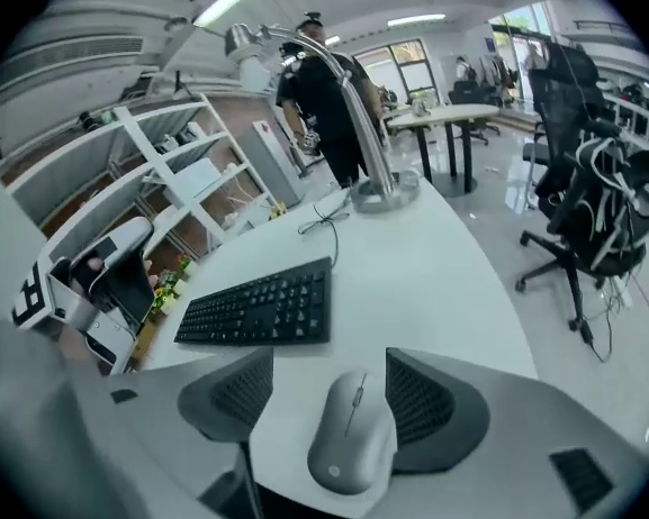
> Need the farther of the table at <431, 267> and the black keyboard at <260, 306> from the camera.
black keyboard
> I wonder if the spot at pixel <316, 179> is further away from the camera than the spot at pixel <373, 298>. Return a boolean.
True
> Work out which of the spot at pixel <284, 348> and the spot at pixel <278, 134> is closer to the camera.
spot at pixel <284, 348>
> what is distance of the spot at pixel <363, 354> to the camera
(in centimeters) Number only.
15.9
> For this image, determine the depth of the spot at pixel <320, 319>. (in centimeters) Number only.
19.5
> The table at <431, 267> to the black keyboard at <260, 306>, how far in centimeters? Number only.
25.0
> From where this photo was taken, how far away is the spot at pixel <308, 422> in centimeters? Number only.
12.9
